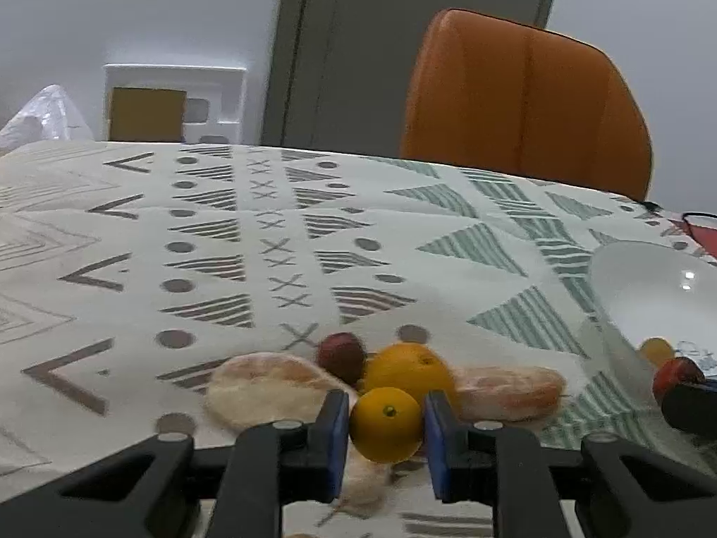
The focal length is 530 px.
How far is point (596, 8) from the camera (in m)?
1.370
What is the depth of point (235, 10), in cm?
140.3
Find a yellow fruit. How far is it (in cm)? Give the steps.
Location: (388, 425)
Opposite edges: (386, 387), (386, 462)
Span in the image = 462 - 387 = 75 px
True span ≈ 2.0 cm
Depth = focal length * true span / span in the image = 530 * 2.0 / 75 = 14.1 cm
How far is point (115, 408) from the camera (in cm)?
20.2
